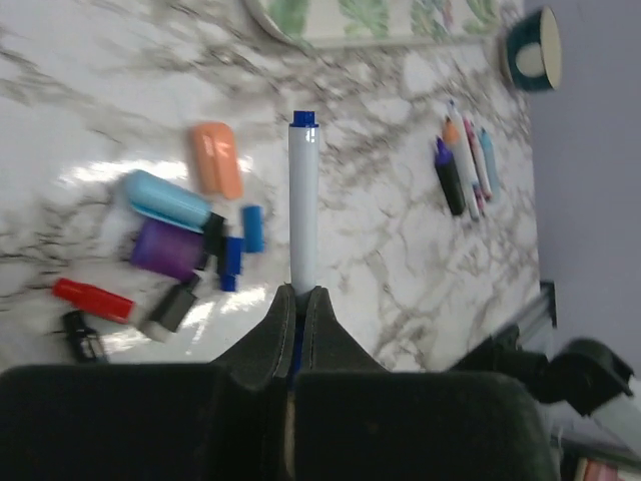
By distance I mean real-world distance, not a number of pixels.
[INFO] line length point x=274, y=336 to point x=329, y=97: 26.0 cm
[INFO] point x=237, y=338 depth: 25.1 cm
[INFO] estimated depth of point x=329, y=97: 31.3 cm
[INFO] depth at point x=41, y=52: 17.6 cm
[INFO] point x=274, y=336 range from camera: 9.5 cm
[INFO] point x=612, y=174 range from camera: 66.2 cm
